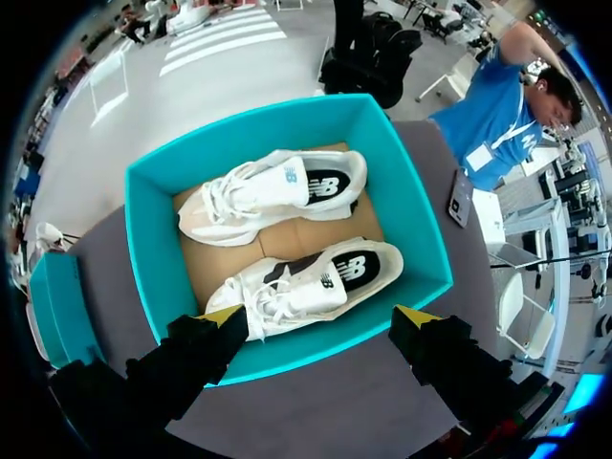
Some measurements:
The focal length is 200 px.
Give me the depth of the point at (423, 393). Give it in millimetres.
=> about 327 mm
In terms of depth, which comes first from the camera: the point at (284, 193) or the point at (420, 337)?
=> the point at (420, 337)
Camera-to-point at (474, 127) range (millimetres)?
=> about 491 mm
How far does the camera sit from the point at (336, 258) (millimetres)?
=> about 291 mm
What's the distance from my viewpoint to the point at (155, 214) (millimetres)?
=> about 228 mm
From this vantage point, how far off is the point at (405, 302) (millimetres)?
=> about 230 mm
